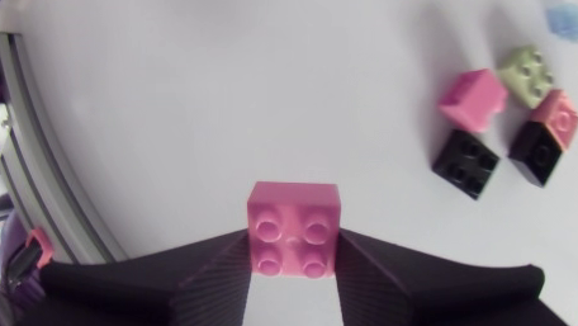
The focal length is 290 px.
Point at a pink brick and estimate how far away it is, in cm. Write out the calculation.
Position in the image: (295, 228)
Edges: (291, 276), (295, 183)
Apparent size = sqrt((295 - 291)^2 + (276 - 183)^2) = 93 px
Actual size: about 3.3 cm
Depth = focal length * actual size / apparent size = 290 * 3.3 / 93 = 10.3 cm
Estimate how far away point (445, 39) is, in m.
0.155
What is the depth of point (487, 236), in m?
0.172
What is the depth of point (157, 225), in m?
0.197
